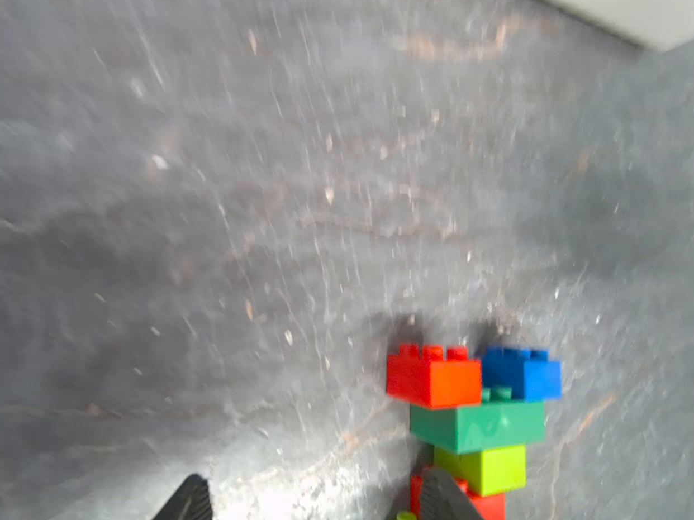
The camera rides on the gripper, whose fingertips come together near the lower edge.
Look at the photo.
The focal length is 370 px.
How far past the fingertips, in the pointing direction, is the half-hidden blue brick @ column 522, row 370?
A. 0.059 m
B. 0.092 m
B
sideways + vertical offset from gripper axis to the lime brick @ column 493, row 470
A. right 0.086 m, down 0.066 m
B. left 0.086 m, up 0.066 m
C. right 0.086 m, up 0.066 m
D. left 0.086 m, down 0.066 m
A
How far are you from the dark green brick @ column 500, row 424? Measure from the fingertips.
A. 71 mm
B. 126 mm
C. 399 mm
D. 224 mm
B
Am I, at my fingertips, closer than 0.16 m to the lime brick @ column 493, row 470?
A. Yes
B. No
A
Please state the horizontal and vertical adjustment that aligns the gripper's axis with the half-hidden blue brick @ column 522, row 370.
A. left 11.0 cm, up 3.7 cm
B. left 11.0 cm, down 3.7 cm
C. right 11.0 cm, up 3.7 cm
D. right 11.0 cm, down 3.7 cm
D
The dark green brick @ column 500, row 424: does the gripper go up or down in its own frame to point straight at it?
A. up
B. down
B
